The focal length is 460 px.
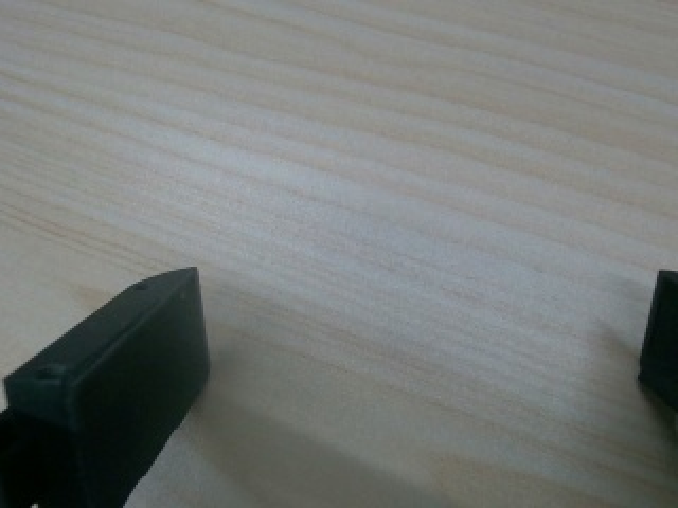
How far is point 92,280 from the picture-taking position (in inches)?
4.51

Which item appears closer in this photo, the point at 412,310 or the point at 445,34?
the point at 412,310

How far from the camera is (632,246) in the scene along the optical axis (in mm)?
109

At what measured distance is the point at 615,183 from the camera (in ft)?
0.382

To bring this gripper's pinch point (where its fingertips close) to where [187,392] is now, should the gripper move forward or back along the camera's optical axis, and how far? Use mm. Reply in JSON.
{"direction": "back", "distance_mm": 29}

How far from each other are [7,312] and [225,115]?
73mm

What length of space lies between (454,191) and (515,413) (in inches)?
2.24

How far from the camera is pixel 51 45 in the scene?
0.154 m

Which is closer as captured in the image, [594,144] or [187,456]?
[187,456]

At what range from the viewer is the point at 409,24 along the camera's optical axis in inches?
5.83

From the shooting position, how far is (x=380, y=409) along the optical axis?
99mm

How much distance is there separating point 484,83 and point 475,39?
0.064 ft

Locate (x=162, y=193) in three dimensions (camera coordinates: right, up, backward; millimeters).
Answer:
(-46, 16, -124)

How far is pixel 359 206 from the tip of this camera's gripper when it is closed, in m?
0.027

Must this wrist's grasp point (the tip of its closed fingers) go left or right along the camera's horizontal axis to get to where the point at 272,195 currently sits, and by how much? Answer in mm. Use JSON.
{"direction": "left", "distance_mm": 36}

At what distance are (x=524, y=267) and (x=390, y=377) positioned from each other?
0.043m

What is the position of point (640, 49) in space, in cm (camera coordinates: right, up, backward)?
(9.6, 6.5, -13.7)

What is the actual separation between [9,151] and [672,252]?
17.7 centimetres

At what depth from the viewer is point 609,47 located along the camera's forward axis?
0.138 meters

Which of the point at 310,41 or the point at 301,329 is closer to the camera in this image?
the point at 301,329

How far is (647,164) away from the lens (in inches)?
4.64

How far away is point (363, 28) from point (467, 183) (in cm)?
6.7

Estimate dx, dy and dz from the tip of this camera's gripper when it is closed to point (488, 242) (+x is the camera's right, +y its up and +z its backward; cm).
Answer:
(1.9, 1.1, -0.2)

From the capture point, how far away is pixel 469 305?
0.107 meters

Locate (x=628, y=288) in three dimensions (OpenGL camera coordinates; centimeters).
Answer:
(7.0, -0.8, -10.5)
